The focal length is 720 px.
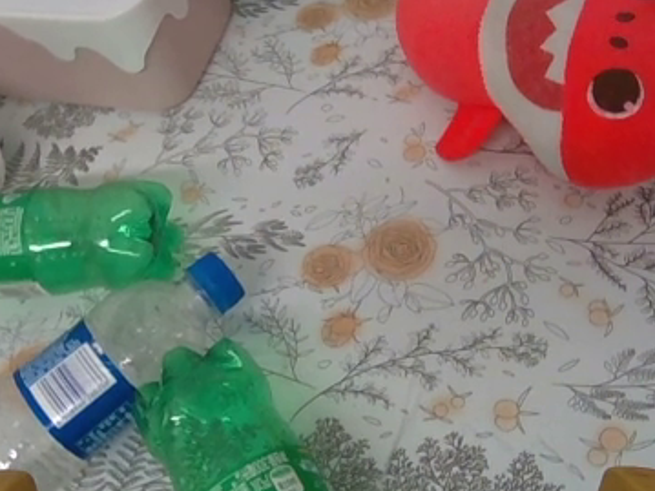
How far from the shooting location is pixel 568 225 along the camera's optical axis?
15.07 inches

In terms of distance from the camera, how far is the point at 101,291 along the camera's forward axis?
0.421 m

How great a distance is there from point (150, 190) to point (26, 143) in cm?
16.1

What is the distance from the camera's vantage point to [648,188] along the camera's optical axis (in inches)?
15.13

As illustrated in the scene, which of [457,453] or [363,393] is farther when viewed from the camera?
[363,393]

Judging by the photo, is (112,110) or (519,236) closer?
(519,236)

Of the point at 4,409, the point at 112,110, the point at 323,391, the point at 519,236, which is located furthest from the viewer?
the point at 112,110

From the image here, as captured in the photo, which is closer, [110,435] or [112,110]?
[110,435]

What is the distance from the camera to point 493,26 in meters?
0.365

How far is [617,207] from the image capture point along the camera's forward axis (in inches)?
15.07

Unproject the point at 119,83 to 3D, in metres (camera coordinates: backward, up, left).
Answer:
(-0.461, 0.105, 0.134)

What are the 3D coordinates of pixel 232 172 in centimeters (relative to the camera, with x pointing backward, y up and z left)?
(-44.6, 4.5, 5.9)

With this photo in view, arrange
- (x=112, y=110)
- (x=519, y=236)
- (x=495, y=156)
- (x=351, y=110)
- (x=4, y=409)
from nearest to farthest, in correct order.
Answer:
(x=4, y=409)
(x=519, y=236)
(x=495, y=156)
(x=351, y=110)
(x=112, y=110)

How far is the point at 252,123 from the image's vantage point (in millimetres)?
464

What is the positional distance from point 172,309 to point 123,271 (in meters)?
0.048

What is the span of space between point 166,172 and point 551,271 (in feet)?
0.792

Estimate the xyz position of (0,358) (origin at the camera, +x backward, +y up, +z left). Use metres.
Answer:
(-0.409, -0.065, 0.188)

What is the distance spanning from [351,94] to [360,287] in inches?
5.50

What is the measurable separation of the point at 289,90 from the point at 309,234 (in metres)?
0.115

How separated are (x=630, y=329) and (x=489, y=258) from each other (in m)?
0.077

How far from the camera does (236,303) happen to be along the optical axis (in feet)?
1.215

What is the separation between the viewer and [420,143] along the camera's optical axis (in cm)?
43.0

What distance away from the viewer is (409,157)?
42.5 cm
